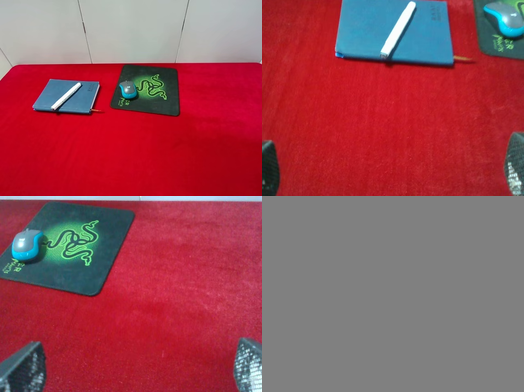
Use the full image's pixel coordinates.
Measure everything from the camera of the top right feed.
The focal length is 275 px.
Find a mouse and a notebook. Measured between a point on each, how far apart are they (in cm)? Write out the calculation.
Mouse: pixel (505, 19), depth ≈ 53.7 cm
Notebook: pixel (370, 29), depth ≈ 51.5 cm
Offset across the image ≈ 26.1 cm
Depth offset = 53.7 - 51.5 = 2.2 cm
Total distance = √(offset across the image² + depth offset²) = √(26.1² + 2.2²) = 26.2 cm
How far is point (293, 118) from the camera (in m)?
0.423
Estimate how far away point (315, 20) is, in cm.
54.0
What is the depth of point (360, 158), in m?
0.396
